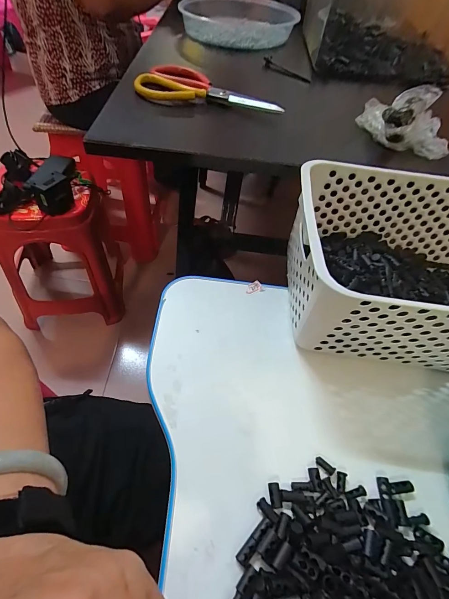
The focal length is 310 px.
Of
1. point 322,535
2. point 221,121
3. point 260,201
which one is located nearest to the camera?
point 322,535

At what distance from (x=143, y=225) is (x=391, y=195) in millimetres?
1091

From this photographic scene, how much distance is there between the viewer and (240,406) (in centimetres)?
29.8

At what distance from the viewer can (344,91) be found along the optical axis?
0.60 metres

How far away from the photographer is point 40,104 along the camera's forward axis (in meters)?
1.84

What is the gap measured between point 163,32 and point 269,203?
92.8 cm

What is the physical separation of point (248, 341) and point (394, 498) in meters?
0.18

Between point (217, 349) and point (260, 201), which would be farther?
point (260, 201)

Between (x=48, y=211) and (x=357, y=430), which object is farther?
(x=48, y=211)

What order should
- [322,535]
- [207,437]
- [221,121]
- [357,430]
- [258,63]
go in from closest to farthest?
1. [322,535]
2. [207,437]
3. [357,430]
4. [221,121]
5. [258,63]

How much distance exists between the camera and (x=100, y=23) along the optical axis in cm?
70.7

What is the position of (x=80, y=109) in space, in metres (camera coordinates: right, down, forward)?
(-0.395, -0.506, 0.800)

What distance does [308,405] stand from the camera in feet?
1.01

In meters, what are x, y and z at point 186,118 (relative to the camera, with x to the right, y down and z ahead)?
(-0.056, -0.244, 0.423)

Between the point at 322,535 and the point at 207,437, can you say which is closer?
the point at 322,535

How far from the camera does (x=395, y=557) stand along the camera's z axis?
0.779ft

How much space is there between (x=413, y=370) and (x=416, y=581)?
185 mm

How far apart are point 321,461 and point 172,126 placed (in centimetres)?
44.7

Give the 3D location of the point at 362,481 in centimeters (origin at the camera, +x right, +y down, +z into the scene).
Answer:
(11.4, 15.7, 27.2)

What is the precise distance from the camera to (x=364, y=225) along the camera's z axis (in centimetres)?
43.5

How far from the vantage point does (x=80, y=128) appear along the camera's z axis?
851 mm

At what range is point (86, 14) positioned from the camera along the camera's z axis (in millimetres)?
684

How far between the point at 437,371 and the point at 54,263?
1204mm
